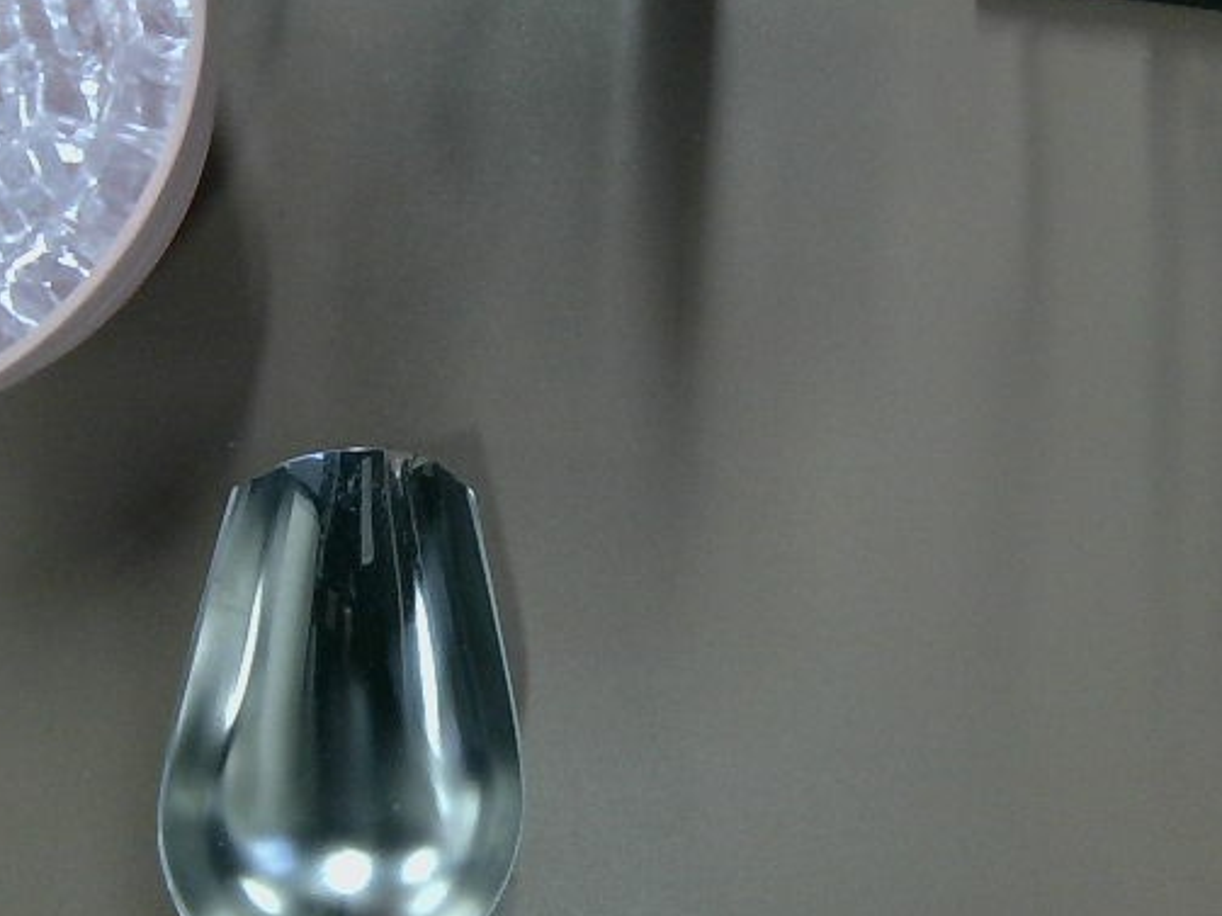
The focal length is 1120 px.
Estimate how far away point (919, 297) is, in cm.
35.4
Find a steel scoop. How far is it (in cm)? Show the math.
Position in the image: (343, 790)
Edges: (183, 699), (519, 766)
Apparent size = sqrt((519 - 183)**2 + (766 - 699)**2) = 343 px
Real size ~ 9.5 cm
Depth = focal length * real size / apparent size = 1120 * 9.5 / 343 = 31.0 cm
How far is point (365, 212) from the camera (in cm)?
34.7
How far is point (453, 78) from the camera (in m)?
0.35
